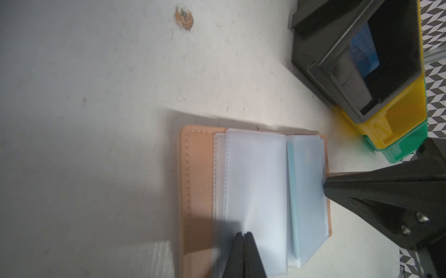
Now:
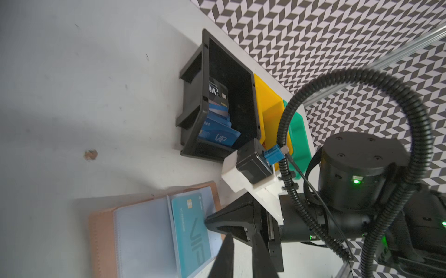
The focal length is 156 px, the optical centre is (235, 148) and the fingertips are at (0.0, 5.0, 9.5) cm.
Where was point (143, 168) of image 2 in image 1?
[249, 80]
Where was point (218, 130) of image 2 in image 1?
[359, 48]
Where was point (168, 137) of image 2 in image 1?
[278, 42]
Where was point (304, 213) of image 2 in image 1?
out of view
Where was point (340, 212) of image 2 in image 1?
out of view
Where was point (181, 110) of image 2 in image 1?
[295, 6]
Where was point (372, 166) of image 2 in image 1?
out of view
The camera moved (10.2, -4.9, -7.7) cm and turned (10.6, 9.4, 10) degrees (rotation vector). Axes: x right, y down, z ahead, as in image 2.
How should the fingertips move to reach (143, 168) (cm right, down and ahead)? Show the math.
Same point in image 1: (249, 80)
Lens distortion: small
Without the rotation = (249, 80) rotated by (-10.6, -9.4, -10) degrees = (214, 113)
Parallax in x = 214 - 143 = 71 px
Pixels from centre = 214 - 235 = -21 px
Depth = (focal length * move right - pixels from centre * move ahead) / parallax = (156 * 10.2 - (-21) * (-7.7)) / 71 = (1591.2 - 161.7) / 71 = 1429.5 / 71 = 20.1 cm
Right of the camera = (x - centre x) * depth / focal length = (143 - 235) * 20.1 / 156 = -11.9 cm
Down from the camera = (y - centre y) * depth / focal length = (168 - 148) * 20.1 / 156 = 2.6 cm
Offset = (right, down, depth) - fingertips = (-11.9, 2.6, 20.1) - (0.0, 5.0, 9.5) = (-11.9, -2.4, 10.6) cm
Between the fingers? no
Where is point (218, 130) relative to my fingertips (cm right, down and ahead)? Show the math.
Same point in image 1: (359, 48)
Lens distortion: small
Without the rotation = (359, 48) rotated by (-10.6, -9.4, -10) degrees = (300, 78)
Parallax in x = 300 - 218 = 82 px
Pixels from centre = 300 - 235 = 65 px
Depth = (focal length * move right - pixels from centre * move ahead) / parallax = (156 * 10.2 - 65 * (-7.7)) / 82 = (1591.2 - (-500.5)) / 82 = 2091.7 / 82 = 25.5 cm
Right of the camera ≈ -2.7 cm
Down from the camera ≈ -2.8 cm
Offset = (right, down, depth) - fingertips = (-2.7, -2.8, 25.5) - (0.0, 5.0, 9.5) = (-2.7, -7.8, 16.0) cm
Between the fingers? no
